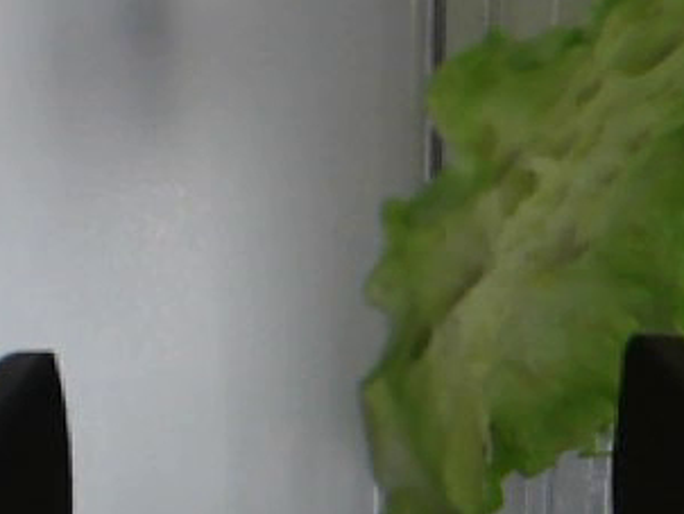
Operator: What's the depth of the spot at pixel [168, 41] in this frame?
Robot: 17.6 cm.
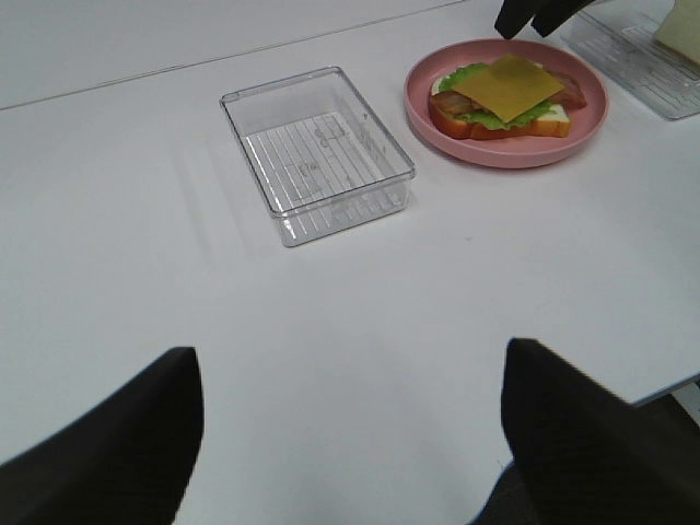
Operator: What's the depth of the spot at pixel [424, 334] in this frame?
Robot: 41.6 cm.
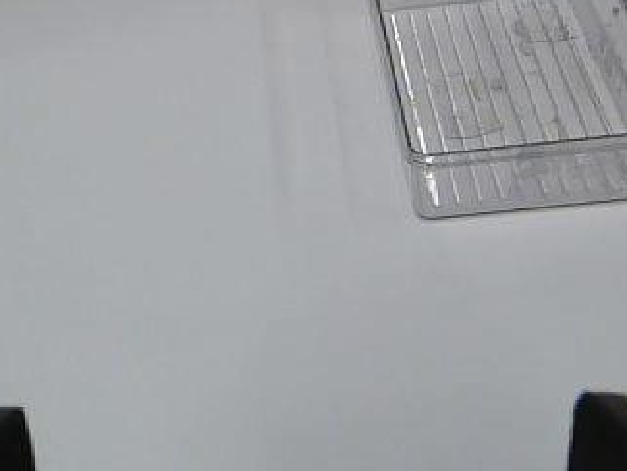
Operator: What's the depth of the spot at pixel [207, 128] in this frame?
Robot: 52.7 cm.
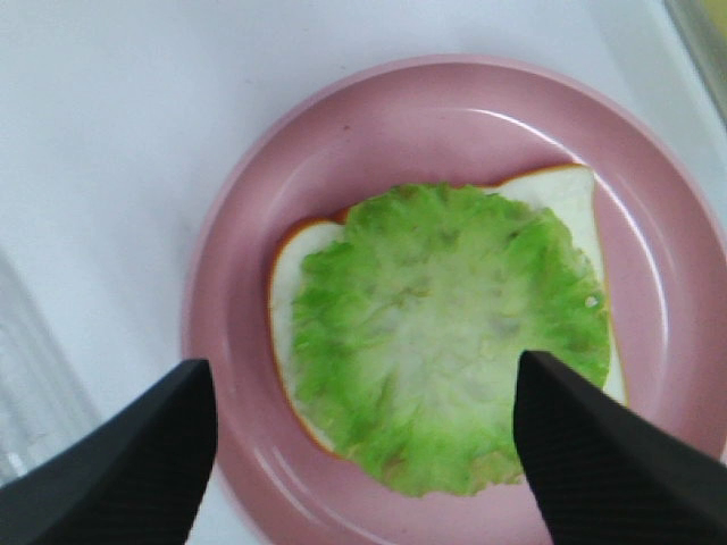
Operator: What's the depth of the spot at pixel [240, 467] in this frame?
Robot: 20.4 cm.
